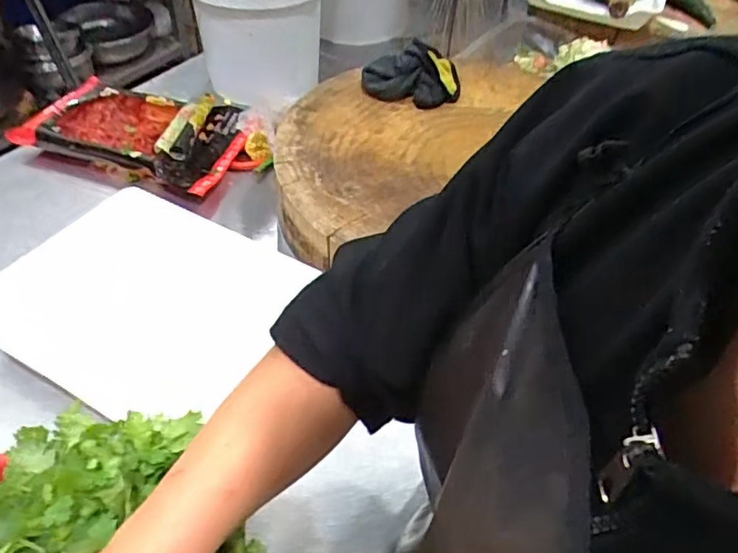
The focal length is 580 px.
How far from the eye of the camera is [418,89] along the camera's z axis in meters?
0.734

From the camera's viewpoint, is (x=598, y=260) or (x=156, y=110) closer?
(x=598, y=260)

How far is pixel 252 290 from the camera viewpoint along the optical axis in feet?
2.051

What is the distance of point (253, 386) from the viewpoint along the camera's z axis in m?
0.346

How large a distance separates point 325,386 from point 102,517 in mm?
157

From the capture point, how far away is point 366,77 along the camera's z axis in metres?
0.740

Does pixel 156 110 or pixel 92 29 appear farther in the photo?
pixel 92 29

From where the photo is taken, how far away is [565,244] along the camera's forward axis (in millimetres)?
226

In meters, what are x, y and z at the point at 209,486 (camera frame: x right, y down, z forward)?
(-0.089, 0.117, 0.321)

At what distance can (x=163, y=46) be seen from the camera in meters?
2.126

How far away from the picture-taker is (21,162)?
79.4 cm

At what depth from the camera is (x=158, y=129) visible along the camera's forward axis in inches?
34.25

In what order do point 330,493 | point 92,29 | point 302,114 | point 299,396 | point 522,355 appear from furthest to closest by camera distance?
point 92,29, point 302,114, point 330,493, point 299,396, point 522,355

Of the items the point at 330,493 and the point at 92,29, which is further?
the point at 92,29

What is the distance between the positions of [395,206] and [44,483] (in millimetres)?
402

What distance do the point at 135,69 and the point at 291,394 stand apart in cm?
203.3

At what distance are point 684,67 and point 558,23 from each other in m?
0.770

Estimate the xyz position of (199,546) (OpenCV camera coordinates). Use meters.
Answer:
(-0.091, 0.146, 0.312)

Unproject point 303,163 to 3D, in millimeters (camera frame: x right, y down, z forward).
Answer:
(-75, -131, 667)

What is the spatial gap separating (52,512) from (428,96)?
60.7 cm

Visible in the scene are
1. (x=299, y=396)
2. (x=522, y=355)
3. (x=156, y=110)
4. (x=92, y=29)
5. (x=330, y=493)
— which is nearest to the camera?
(x=522, y=355)

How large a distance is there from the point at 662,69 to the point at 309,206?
424 mm

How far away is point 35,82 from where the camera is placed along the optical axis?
73.71 inches
